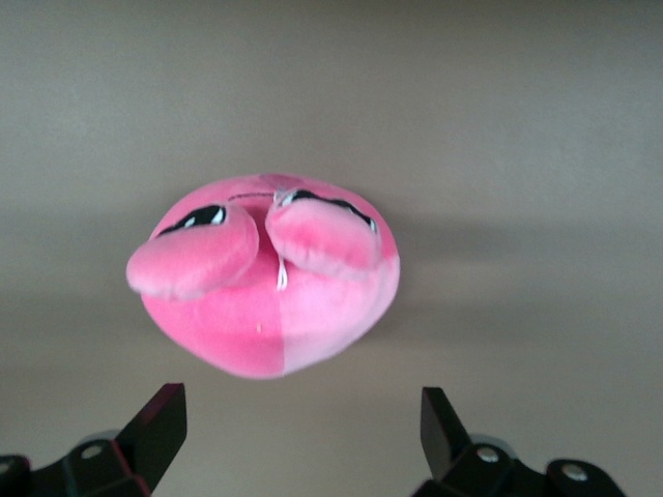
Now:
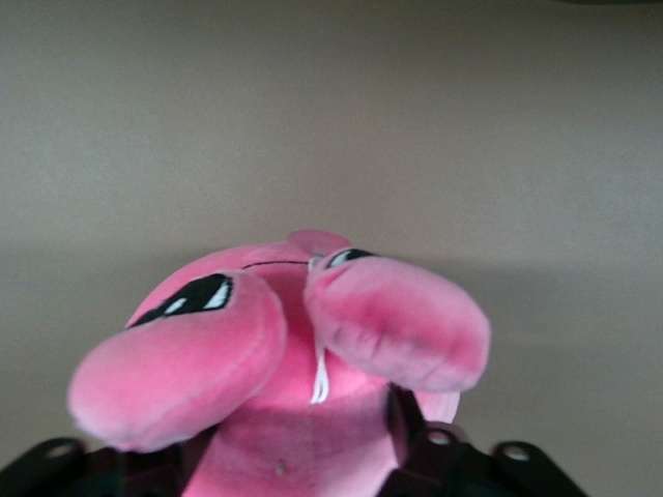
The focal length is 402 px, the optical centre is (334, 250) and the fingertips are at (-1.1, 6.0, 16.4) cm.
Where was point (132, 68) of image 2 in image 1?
[137, 21]
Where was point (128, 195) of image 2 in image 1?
[143, 128]
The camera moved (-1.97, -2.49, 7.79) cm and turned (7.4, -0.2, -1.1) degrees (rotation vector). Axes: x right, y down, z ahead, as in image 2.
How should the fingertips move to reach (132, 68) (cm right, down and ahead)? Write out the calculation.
Same point in image 1: (137, 21)
Lens distortion: small
Corrected for the turn = (137, 21) rotated by (-7.4, 0.2, 1.1) degrees = (154, 82)
Shift in x = 154 - 132 = 22 px
Pixels from centre = 154 - 334 = -180 px
Depth = (focal length * move right - pixels from centre * move ahead) / shift = (402 * (-1.97) - (-180) * 7.79) / 22 = (-791.94 - (-1402.2)) / 22 = 610.26 / 22 = 27.7 cm
Right of the camera ≈ -14.1 cm
Down from the camera ≈ -12.6 cm
From the fingertips = (right, down, depth) - fingertips = (-14.1, -12.6, 27.7) - (-1.1, 6.0, 16.4) = (-13.0, -18.6, 11.3) cm
Would the fingertips close on that exact spot? no
